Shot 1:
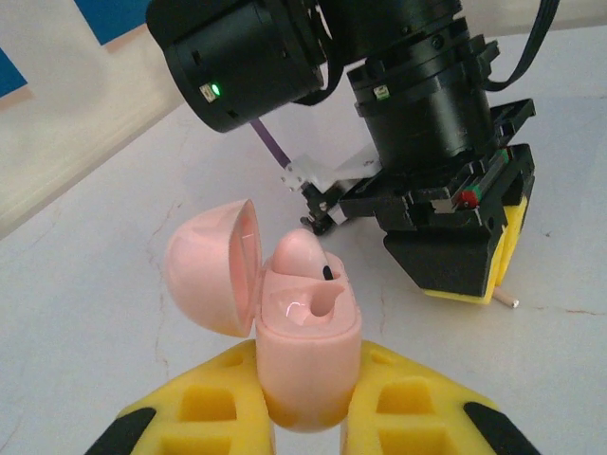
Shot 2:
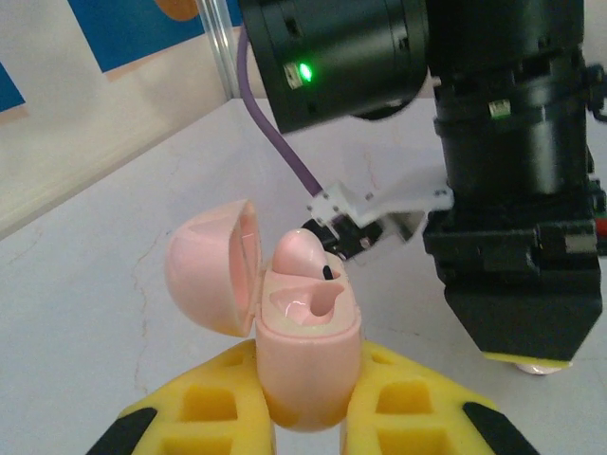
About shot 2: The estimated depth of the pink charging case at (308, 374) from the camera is 6 cm.
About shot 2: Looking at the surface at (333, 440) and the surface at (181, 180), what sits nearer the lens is the surface at (333, 440).
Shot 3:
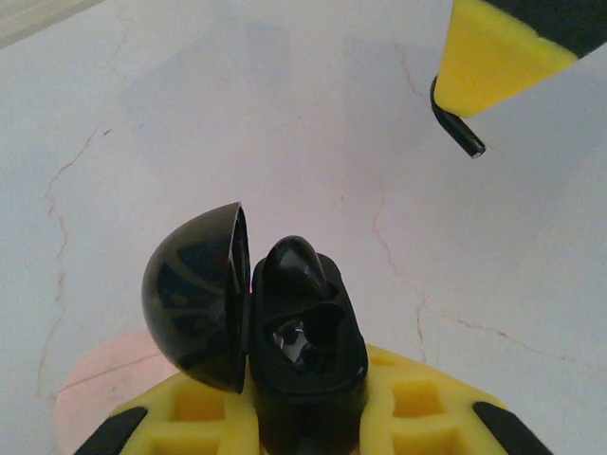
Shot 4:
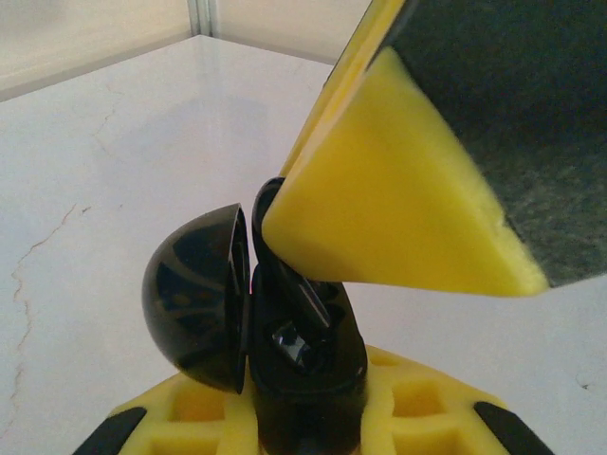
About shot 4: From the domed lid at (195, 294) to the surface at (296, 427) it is 3 cm.
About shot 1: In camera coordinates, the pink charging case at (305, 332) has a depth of 6 cm.
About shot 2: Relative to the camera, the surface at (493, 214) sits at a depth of 15 cm.
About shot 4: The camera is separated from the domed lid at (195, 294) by 6 cm.
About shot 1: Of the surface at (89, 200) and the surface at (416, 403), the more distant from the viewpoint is the surface at (89, 200).
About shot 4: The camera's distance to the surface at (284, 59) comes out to 56 cm.
